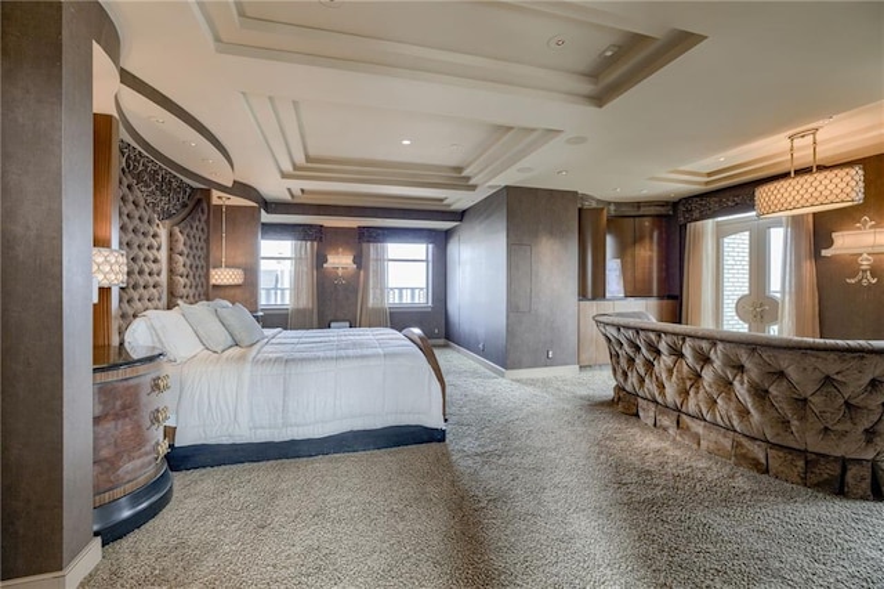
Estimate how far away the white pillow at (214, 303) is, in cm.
374.8
